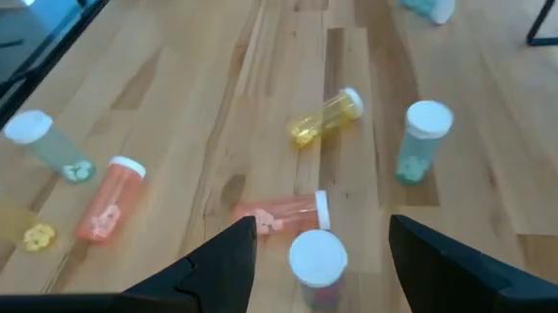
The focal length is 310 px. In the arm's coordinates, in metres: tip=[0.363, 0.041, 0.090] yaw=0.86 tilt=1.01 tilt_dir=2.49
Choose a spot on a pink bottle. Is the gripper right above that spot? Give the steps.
Pink bottle: pixel (283, 210)
Where the gripper would land: (330, 267)
Error right in the image ≈ -0.029 m
Error up in the image ≈ 0.060 m
Image right, in the arm's axes = (cos(yaw), sin(yaw)) = (cos(0.86), sin(0.86)) = (0.652, 0.758)
Image up, in the arm's axes = (-sin(yaw), cos(yaw)) = (-0.758, 0.652)
Move = error right × image right + error up × image up = -0.029 × (0.652, 0.758) + 0.060 × (-0.758, 0.652) = (-0.064, 0.017) m
Goal = tip + move = (0.363, 0.041) + (-0.064, 0.017) = (0.299, 0.058) m
Distance to move = √((-0.064)² + 0.017²) = 0.066 m
Lined up (within 0.02 m)? 0.066 ≥ 0.02, so no
